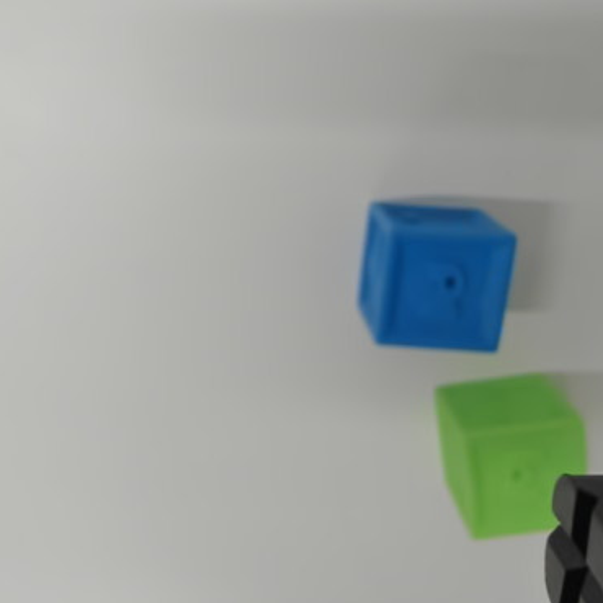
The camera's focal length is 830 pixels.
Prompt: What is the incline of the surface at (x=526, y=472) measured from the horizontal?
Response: 2°

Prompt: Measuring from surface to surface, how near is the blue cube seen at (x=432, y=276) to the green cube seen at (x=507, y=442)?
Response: 3.5 cm

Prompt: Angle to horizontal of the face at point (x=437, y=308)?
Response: 1°

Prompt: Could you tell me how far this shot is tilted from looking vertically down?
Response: 18°

